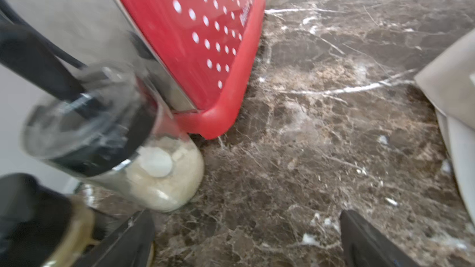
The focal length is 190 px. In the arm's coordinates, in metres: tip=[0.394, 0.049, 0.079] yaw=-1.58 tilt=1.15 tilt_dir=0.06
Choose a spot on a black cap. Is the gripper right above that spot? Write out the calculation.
Black cap: pixel (21, 215)
Going straight down, the gripper lands at: (260, 239)
Offset right in the picture ≈ -0.089 m
Offset up in the picture ≈ -0.002 m
Picture right, in the arm's axes = (cos(yaw), sin(yaw)) = (cos(-1.58), sin(-1.58)) = (-0.009, -1.000)
Picture up, in the arm's axes = (-sin(yaw), cos(yaw)) = (1.000, -0.009)
Move = offset right × picture right + offset up × picture up = -0.089 × (-0.009, -1.000) + (-0.002) × (1.000, -0.009) = (-0.001, 0.089) m
Target = tip + move = (0.394, 0.049) + (-0.001, 0.089) = (0.393, 0.138) m
Length of the move = √((-0.001)² + 0.089²) = 0.089 m
Lined up (within 0.02 m)? 0.089 ≥ 0.02, so no
